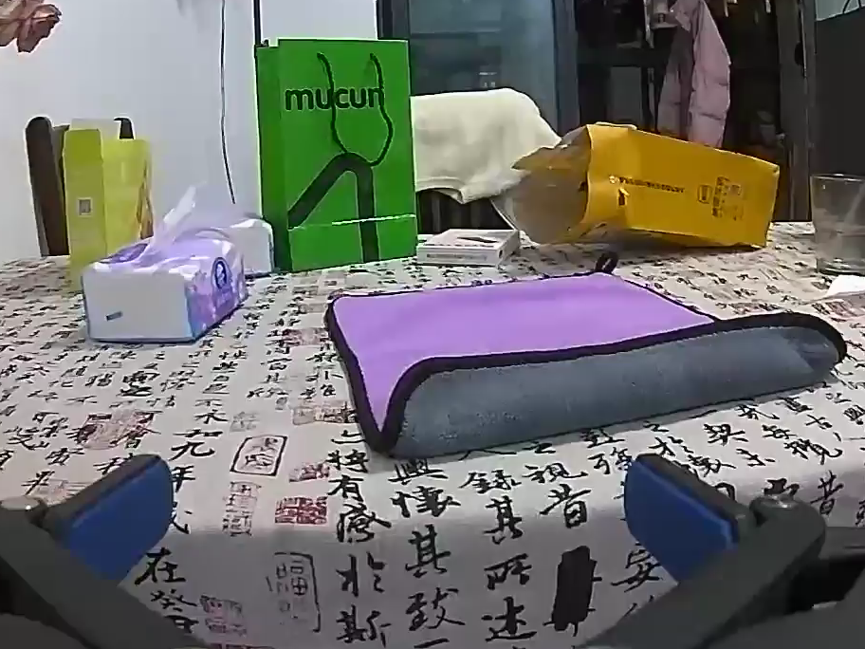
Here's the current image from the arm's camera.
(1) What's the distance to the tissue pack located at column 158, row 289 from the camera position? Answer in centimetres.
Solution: The range from the camera to the tissue pack located at column 158, row 289 is 52.2 cm.
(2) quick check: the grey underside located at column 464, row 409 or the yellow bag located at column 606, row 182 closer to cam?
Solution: Of the grey underside located at column 464, row 409 and the yellow bag located at column 606, row 182, nearest the camera position is the grey underside.
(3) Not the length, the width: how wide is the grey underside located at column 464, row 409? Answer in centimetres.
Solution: A gripper closing on the grey underside located at column 464, row 409 needs an opening of about 3.6 cm.
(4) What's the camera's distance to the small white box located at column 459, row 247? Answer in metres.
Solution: The camera is separated from the small white box located at column 459, row 247 by 0.809 m.
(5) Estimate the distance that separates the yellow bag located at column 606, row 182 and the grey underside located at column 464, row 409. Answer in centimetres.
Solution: The distance of the yellow bag located at column 606, row 182 from the grey underside located at column 464, row 409 is about 45.4 cm.
